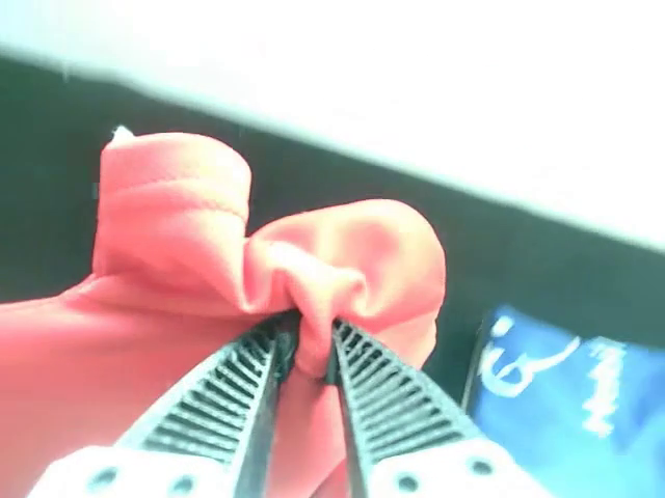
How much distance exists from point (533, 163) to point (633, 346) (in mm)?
187

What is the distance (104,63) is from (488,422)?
46.9cm

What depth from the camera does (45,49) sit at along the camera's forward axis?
44.0cm

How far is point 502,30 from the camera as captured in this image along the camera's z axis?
1.373 feet

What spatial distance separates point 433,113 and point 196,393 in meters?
0.40

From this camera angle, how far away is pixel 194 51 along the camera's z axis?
0.46m

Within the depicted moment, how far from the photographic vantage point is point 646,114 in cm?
43.4

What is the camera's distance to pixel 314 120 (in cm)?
47.0

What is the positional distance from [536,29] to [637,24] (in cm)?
8.2

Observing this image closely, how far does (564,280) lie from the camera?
1.417ft

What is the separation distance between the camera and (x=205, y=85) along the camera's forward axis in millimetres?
468

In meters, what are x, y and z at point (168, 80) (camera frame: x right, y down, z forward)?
(-0.175, -0.167, 0.464)

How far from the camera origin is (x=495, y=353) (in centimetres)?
37.0

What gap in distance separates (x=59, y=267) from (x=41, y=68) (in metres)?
0.20

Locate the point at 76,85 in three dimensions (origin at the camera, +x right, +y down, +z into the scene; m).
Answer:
(-0.254, -0.154, 0.441)

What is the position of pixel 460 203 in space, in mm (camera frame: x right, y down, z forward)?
(112, -45, 459)

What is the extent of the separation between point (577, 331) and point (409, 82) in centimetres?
27.0

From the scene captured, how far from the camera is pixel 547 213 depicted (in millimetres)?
462
